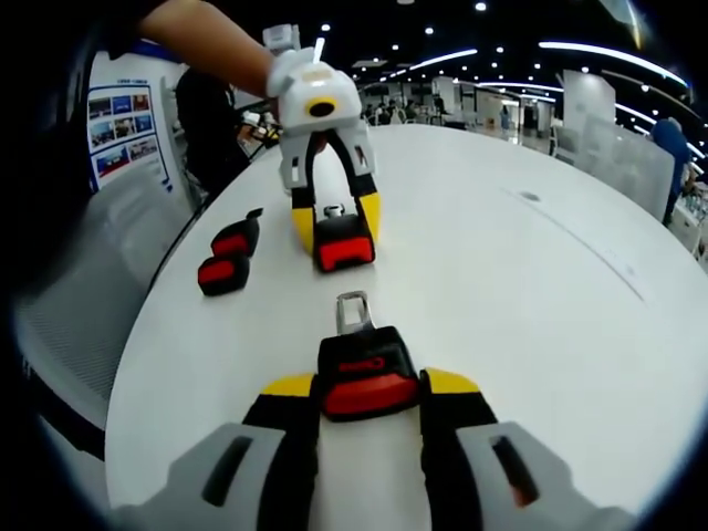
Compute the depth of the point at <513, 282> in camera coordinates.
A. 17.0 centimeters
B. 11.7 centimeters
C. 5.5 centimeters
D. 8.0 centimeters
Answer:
A.
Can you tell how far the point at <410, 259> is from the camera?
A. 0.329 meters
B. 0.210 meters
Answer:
B.
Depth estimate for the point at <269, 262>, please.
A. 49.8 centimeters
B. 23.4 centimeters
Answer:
B.
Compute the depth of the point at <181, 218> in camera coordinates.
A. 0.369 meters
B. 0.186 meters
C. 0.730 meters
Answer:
A.
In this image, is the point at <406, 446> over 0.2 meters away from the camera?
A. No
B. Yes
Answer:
A.
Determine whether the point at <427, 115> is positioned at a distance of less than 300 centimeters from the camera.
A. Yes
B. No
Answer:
B.
